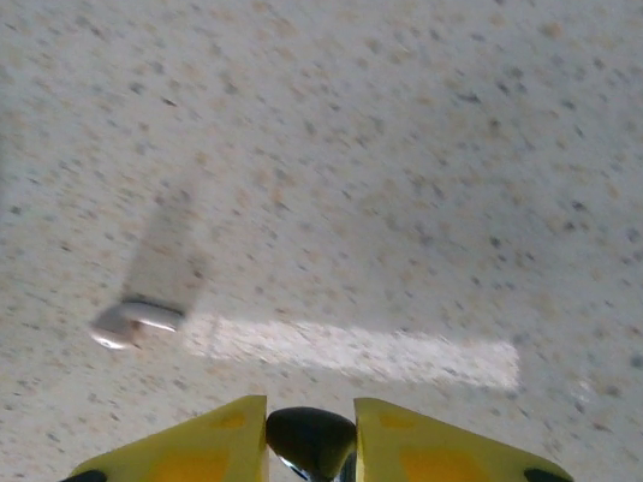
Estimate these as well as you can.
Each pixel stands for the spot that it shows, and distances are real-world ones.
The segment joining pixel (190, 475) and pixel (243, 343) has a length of 8.5 cm.
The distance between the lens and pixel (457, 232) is 12.8 cm.
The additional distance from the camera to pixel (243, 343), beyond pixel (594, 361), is 2.9 cm.
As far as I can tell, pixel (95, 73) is 14.5 cm from the camera.
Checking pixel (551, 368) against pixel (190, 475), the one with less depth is pixel (190, 475).
